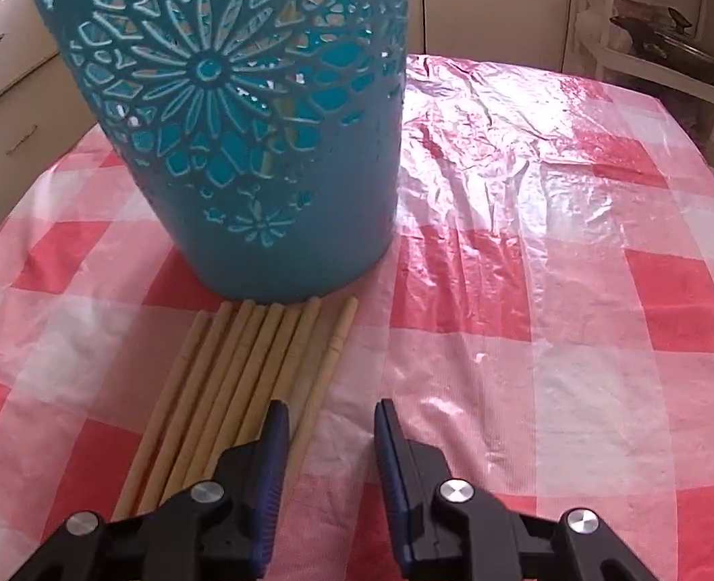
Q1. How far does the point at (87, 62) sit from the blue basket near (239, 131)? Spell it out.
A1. five centimetres

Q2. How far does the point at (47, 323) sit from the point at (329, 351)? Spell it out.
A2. fourteen centimetres

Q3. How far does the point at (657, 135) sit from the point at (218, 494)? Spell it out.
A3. thirty-four centimetres

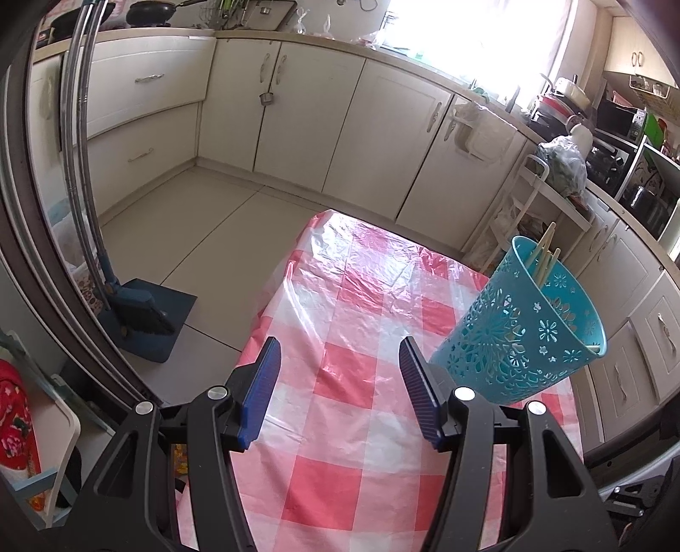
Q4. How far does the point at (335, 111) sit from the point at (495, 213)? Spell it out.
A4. eighty-one centimetres

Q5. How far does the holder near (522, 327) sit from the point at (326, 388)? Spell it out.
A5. seventeen centimetres

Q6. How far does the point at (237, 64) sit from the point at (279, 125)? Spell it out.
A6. thirty-eight centimetres

